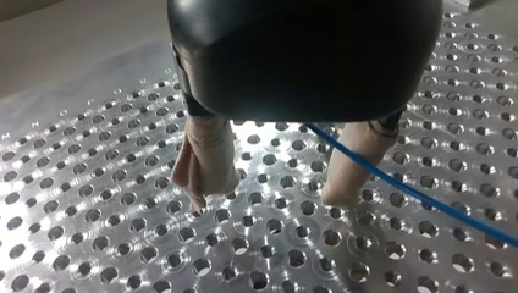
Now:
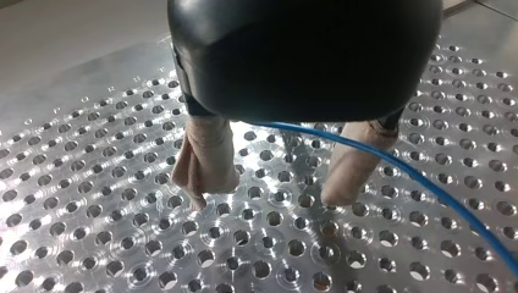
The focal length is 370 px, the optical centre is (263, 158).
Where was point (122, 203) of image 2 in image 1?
[121, 207]
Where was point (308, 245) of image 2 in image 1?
[309, 256]
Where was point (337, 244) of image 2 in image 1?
[340, 255]
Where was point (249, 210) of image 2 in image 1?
[249, 217]
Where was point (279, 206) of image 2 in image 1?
[281, 213]
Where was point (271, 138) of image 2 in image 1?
[276, 142]
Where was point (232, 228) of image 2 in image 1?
[230, 236]
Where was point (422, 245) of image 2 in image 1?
[431, 258]
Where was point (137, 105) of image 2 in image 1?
[142, 108]
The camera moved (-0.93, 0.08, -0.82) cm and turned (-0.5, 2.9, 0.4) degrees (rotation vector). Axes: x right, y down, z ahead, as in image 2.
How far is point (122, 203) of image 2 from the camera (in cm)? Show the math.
In image 1: (121, 207)
Lens distortion: small
With the camera's turn undone = (121, 207) rotated by (0.5, -2.9, -0.4) degrees = (100, 206)
Parallax in x = 100 - 122 = -22 px
Pixels from centre = 100 - 263 = -163 px
Depth = (focal length * move right - pixels from centre * move ahead) / parallax = (370 * (-0.93) - (-163) * (-0.82)) / (-22) = (-344.1 - 133.66) / (-22) = -477.76 / (-22) = 21.7 cm
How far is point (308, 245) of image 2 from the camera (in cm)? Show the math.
In image 1: (309, 256)
Lens distortion: small
With the camera's turn undone = (309, 256) rotated by (0.5, -2.9, -0.4) degrees = (291, 252)
Parallax in x = 291 - 308 = -17 px
Pixels from centre = 291 - 263 = 28 px
Depth = (focal length * move right - pixels from centre * move ahead) / parallax = (370 * (-0.93) - 28 * (-0.82)) / (-17) = (-344.1 - (-22.96)) / (-17) = -321.14 / (-17) = 18.9 cm
